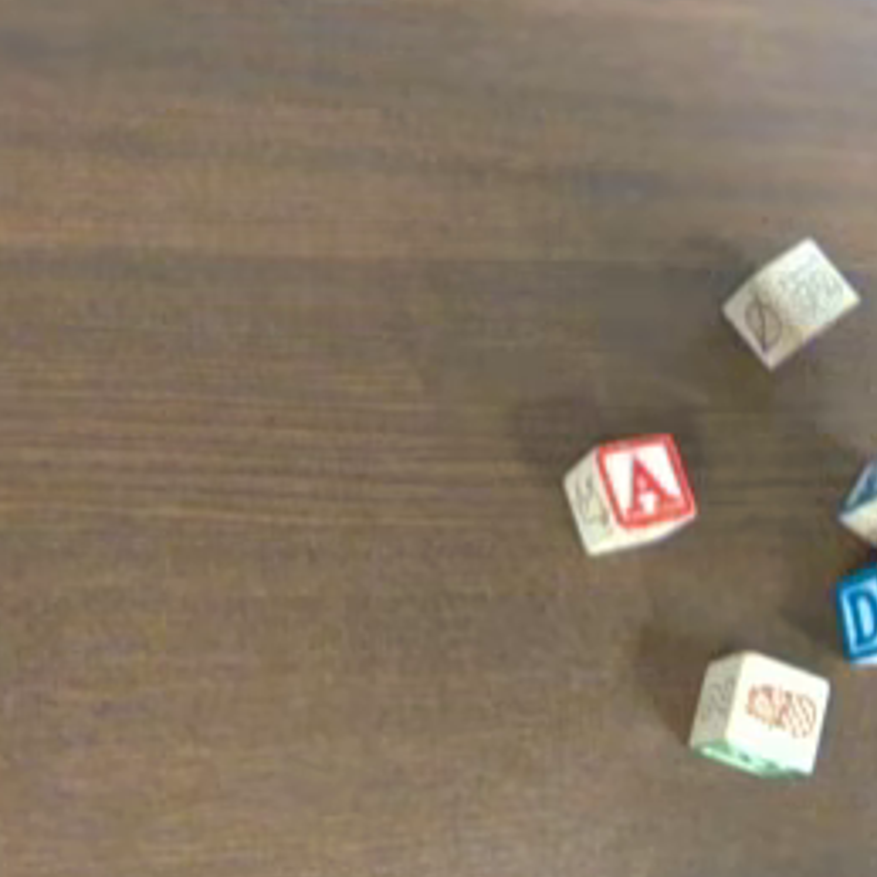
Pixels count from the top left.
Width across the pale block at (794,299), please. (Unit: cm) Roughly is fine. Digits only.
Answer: 4
